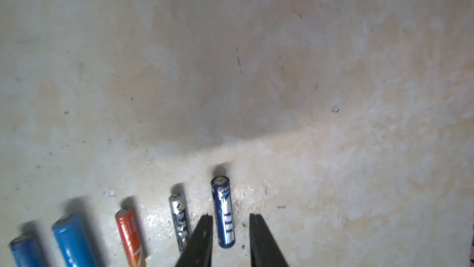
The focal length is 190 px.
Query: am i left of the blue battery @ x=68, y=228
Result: No.
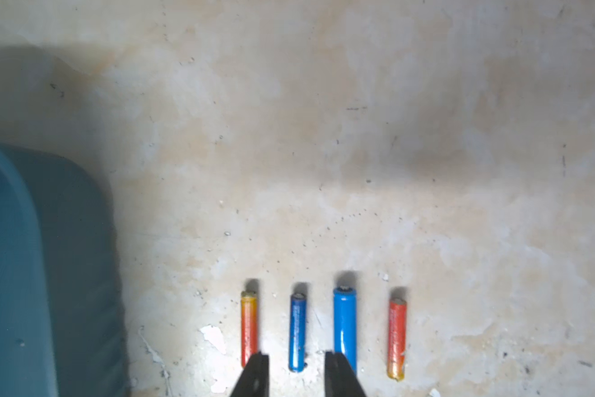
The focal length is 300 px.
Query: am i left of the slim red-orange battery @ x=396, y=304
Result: Yes.
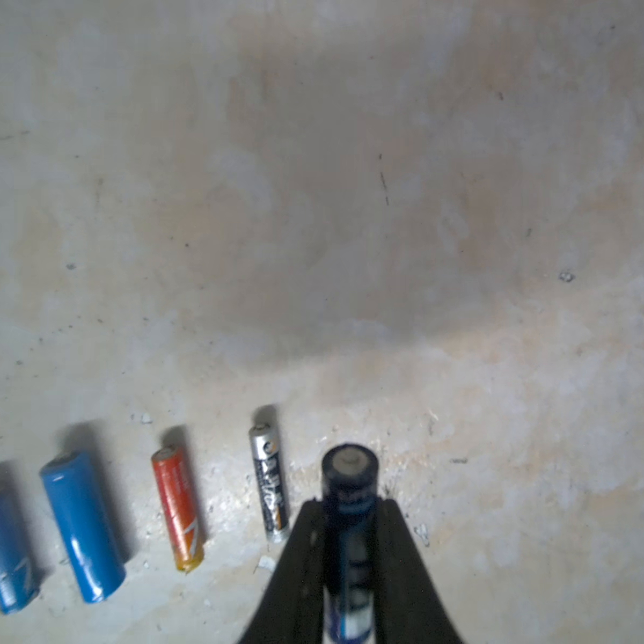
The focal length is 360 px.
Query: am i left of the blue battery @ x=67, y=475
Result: No.
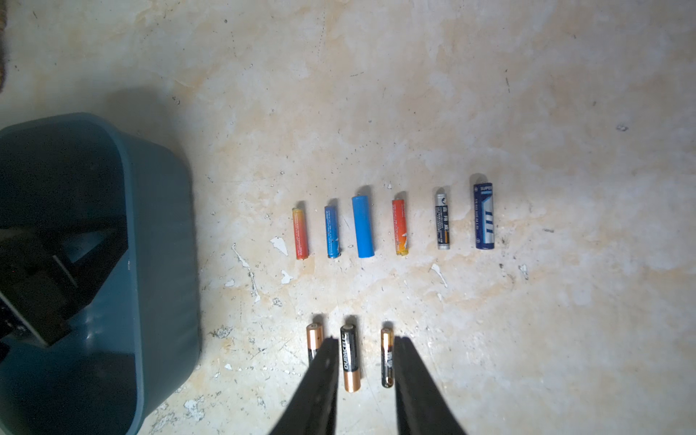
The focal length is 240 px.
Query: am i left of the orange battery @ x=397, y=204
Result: Yes.
